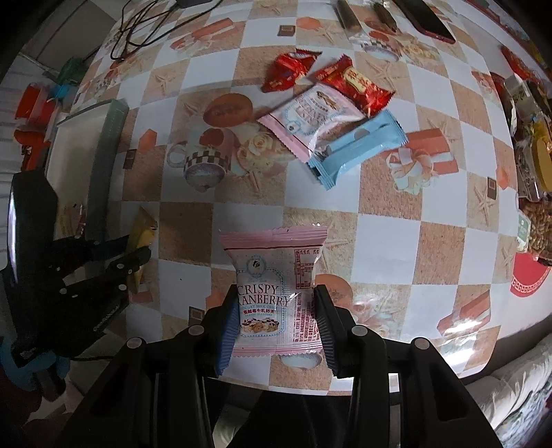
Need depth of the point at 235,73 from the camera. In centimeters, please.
Close to 18.5 centimeters.

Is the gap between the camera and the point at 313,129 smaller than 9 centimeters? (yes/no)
no

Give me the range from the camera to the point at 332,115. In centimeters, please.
The camera is 17.6 centimeters from the point at 332,115.

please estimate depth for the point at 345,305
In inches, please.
7.6 inches, roughly.

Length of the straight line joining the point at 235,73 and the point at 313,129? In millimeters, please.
Close to 116 millimeters.

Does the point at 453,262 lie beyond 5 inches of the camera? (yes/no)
yes

